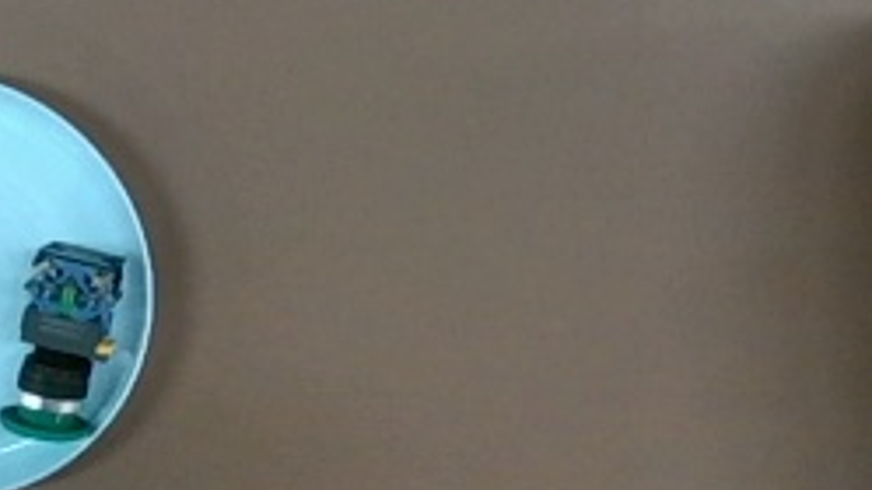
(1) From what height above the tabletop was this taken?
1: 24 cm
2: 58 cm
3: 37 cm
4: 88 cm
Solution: 2
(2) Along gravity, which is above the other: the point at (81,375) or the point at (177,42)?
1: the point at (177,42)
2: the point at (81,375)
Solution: 2
